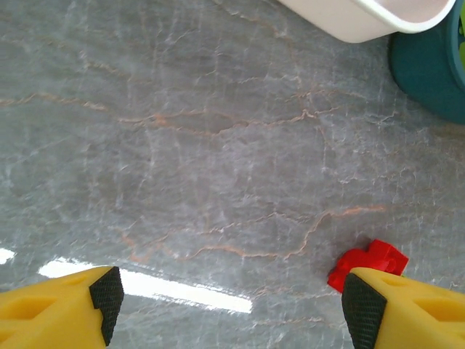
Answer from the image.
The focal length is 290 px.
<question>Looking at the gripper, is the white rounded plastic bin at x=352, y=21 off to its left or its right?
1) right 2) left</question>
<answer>1</answer>
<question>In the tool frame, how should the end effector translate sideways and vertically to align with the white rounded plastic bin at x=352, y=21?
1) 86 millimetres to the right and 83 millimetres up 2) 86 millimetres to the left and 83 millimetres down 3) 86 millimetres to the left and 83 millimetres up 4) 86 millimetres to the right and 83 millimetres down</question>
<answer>1</answer>
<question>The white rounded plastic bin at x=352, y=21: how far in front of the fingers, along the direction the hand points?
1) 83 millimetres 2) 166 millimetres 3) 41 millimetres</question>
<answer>2</answer>
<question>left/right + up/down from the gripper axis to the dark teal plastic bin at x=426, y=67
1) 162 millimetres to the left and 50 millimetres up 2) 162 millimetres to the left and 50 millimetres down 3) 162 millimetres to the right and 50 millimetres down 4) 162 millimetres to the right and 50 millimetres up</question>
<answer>4</answer>
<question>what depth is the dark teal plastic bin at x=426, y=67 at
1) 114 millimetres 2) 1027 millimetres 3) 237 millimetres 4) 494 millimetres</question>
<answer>3</answer>
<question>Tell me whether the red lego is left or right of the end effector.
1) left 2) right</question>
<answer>2</answer>
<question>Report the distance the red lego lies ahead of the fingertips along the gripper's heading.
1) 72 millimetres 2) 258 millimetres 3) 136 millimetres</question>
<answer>3</answer>
